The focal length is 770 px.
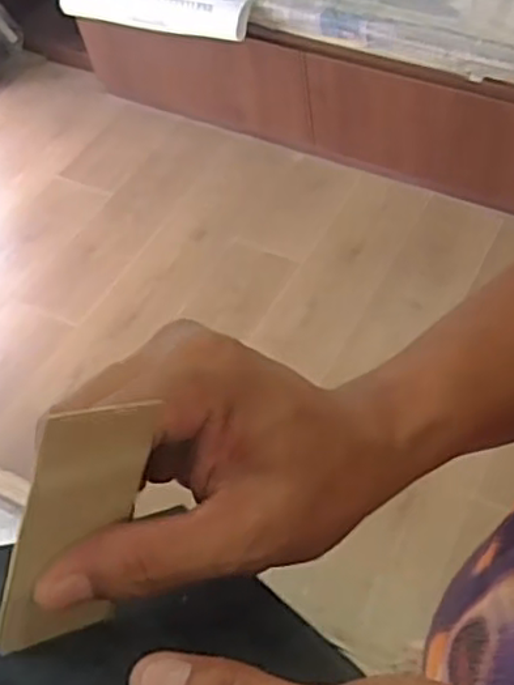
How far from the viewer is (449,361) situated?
0.327m

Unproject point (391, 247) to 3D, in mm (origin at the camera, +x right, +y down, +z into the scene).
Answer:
(335, -236, 1870)

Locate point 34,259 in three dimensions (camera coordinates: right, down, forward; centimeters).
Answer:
(-57.7, -22.2, 207.5)

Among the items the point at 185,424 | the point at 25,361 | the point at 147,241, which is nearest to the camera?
the point at 185,424

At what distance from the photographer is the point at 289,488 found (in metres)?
0.254

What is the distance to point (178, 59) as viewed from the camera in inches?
79.92

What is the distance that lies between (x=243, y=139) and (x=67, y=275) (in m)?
0.625

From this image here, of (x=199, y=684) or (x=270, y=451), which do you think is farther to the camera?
(x=270, y=451)

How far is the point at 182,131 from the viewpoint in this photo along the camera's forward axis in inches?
90.82

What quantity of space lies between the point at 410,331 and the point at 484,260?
0.948ft

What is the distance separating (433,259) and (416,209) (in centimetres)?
15.6

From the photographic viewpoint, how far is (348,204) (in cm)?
197.1

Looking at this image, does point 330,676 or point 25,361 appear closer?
point 330,676

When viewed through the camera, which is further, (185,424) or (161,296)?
(161,296)

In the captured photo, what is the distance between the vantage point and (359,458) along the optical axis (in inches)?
10.91

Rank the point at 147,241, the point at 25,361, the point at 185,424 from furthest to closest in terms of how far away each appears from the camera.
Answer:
the point at 147,241, the point at 25,361, the point at 185,424

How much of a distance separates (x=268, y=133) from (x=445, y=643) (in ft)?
6.095

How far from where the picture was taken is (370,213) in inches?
76.15

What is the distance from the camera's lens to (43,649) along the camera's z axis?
0.253m

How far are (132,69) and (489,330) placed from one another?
81.46 inches

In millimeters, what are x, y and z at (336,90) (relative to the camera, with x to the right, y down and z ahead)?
(198, -623, 1860)

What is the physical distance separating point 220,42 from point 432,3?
20.75 inches

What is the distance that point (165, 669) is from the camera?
0.227 meters
